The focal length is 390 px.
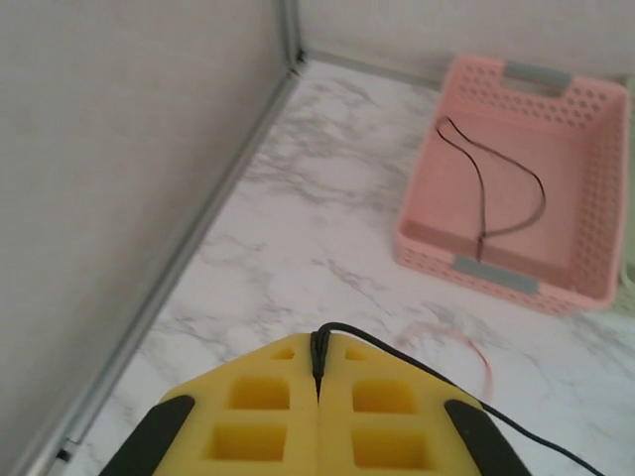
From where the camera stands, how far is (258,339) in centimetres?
43.7

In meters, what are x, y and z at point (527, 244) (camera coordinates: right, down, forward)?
(0.255, 0.009, 0.463)

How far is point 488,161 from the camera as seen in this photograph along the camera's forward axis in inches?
20.44

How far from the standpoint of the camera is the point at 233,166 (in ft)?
1.824

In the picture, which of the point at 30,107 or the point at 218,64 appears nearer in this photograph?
the point at 30,107

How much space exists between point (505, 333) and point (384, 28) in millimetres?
457

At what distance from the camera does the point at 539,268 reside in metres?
0.449

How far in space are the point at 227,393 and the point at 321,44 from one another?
673 millimetres

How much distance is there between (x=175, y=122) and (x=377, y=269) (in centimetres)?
30.1

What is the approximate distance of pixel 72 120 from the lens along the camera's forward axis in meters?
0.332

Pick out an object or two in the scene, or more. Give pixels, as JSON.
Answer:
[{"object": "thin black cable", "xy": [388, 345]}]

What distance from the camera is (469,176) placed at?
1.677 feet

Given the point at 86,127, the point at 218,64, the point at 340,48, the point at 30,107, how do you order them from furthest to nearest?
the point at 340,48, the point at 218,64, the point at 86,127, the point at 30,107

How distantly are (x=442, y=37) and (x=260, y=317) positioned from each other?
1.512ft

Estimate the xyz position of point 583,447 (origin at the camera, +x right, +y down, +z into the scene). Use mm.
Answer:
(260, 204, 372)

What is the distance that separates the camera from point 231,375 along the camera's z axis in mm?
72

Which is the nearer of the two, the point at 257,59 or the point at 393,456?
the point at 393,456

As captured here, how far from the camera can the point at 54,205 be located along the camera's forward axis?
1.122 ft
